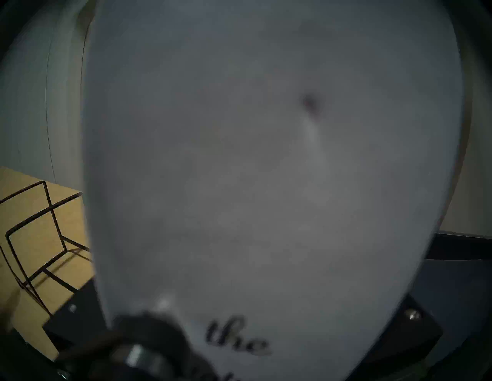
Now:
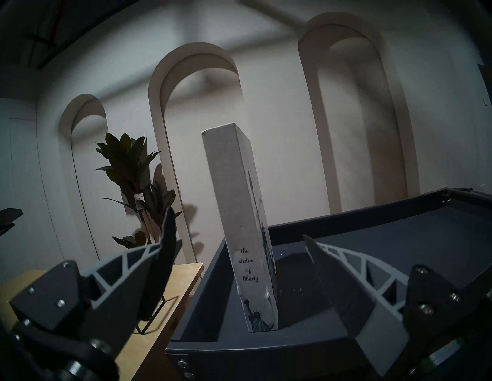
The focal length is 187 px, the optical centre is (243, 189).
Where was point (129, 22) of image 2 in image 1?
out of view
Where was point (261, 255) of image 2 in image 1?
moved
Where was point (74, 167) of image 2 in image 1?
[82, 60]
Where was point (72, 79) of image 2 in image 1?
out of view
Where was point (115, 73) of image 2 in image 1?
out of view
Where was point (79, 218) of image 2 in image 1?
[74, 116]
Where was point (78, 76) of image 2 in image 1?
out of view
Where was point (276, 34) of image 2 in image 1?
out of view
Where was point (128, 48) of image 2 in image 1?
out of view
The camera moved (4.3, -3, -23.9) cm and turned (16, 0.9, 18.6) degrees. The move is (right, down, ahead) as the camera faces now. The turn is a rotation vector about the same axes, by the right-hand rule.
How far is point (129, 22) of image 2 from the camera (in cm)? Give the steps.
Match in image 1: out of view, so can't triangulate
Depth: about 146.4 cm
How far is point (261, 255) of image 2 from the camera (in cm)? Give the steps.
Match in image 1: it moved, so can't triangulate
Depth: about 22.3 cm
